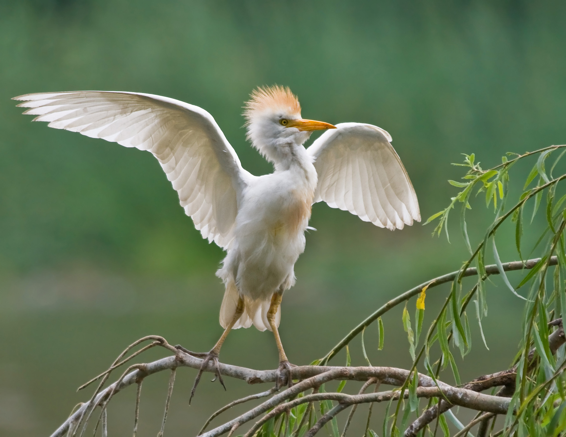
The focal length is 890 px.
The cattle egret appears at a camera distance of 1.40m.
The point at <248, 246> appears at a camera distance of 1.36m.
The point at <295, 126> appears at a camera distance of 1.36m.
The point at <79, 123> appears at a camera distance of 1.26m.
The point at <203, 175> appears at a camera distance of 1.41m.
